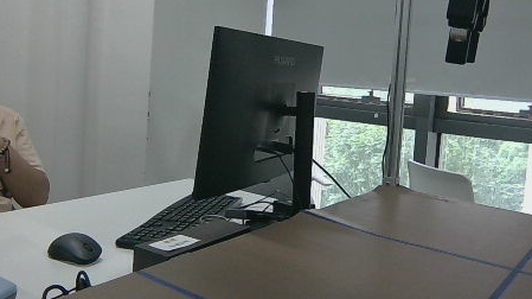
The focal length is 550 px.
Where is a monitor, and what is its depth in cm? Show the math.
Location: (256, 132)
Endpoints: (252, 186), (272, 37)
Span in the image = √((272 - 252)² + (186 - 37)²) = 150 px
Physical span ≈ 31.4 cm
Distance from the camera = focal length × physical span / span in the image = 550 × 31.4 / 150 = 115.1 cm
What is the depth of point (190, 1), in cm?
247.1
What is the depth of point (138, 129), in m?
2.337
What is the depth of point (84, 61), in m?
2.475
